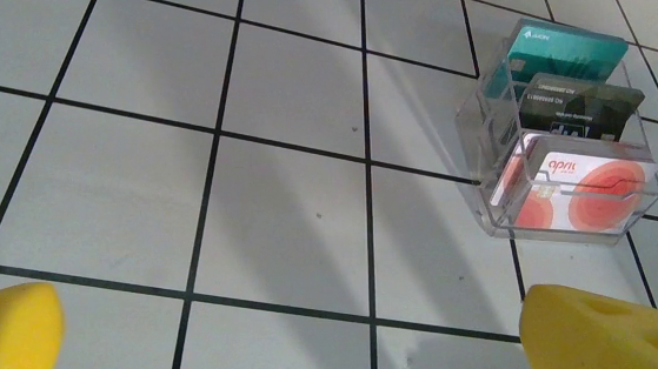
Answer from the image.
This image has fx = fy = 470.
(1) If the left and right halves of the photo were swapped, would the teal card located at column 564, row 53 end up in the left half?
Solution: yes
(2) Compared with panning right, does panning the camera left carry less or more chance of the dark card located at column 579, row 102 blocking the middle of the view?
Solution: less
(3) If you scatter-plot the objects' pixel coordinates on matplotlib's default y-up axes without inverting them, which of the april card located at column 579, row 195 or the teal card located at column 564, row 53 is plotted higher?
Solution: the april card
